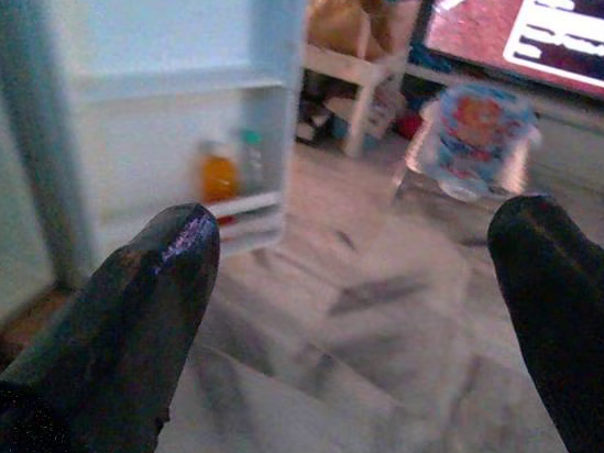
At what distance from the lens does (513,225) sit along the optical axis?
9.0 centimetres

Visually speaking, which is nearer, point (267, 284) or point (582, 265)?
point (582, 265)

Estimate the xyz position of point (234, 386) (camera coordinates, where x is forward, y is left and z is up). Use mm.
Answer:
(950, 141, -337)

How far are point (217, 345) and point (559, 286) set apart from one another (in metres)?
1.005

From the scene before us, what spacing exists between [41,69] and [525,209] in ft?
2.127

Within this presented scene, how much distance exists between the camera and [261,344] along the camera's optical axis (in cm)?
103.5

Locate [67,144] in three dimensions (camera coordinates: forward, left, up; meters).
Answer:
(0.631, 0.331, 0.116)

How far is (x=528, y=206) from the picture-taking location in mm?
90

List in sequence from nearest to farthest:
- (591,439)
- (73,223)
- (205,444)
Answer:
(591,439) < (73,223) < (205,444)

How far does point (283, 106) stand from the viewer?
0.783m

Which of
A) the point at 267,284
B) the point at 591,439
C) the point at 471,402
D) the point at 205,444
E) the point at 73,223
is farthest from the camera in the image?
the point at 267,284

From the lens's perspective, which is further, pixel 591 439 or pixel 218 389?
pixel 218 389

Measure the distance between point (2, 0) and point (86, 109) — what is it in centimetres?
15.3

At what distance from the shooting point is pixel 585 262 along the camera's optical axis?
2.87 inches

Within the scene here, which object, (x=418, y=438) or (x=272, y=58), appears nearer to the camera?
(x=272, y=58)

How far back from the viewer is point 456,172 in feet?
4.868

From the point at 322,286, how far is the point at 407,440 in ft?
1.424

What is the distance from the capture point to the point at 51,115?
610mm

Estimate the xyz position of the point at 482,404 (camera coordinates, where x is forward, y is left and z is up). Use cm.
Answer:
(100.0, -40.9, -40.2)

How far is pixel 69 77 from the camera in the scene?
0.587m

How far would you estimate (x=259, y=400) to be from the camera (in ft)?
3.060

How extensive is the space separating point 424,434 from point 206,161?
0.712m
